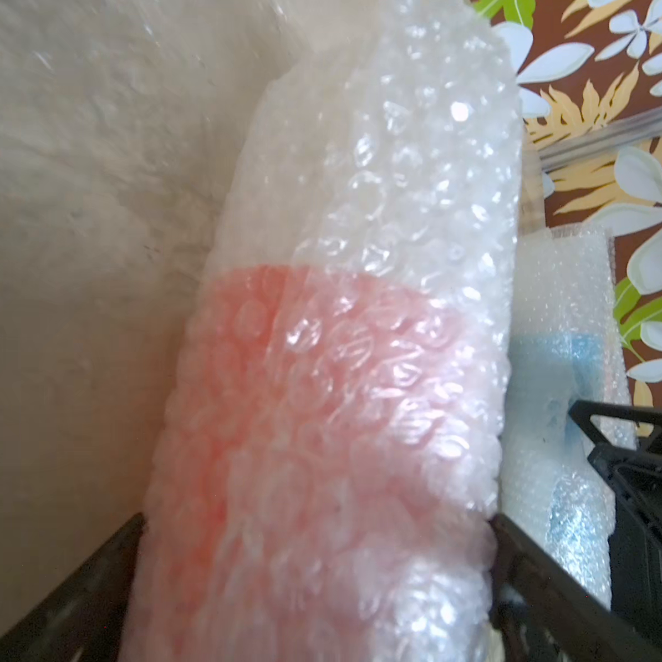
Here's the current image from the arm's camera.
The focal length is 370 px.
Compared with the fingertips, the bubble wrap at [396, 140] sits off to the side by 0.7 inches right.
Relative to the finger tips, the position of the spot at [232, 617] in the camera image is lower.
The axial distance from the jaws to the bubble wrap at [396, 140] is 1.2 inches.
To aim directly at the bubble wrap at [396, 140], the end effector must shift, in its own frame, up.
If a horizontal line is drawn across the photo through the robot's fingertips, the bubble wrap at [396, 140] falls above it.
